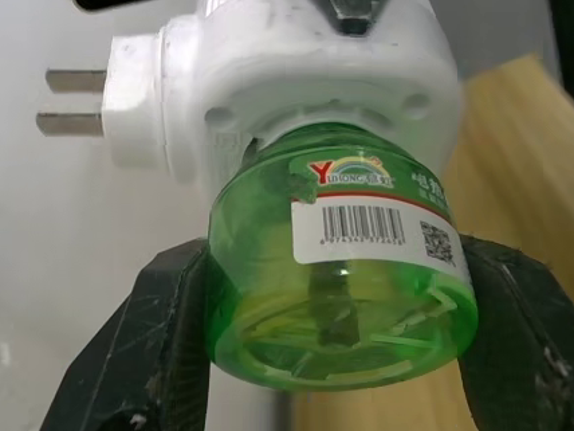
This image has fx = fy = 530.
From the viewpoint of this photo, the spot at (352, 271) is 2.7 inches away.
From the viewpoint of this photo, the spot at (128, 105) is 4.1 inches away.
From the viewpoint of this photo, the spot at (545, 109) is 16.4 inches away.
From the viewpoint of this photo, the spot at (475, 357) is 3.3 inches away.
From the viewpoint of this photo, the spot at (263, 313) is 2.8 inches away.
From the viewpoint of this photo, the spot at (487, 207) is 15.0 inches away.
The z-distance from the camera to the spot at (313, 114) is 3.9 inches.
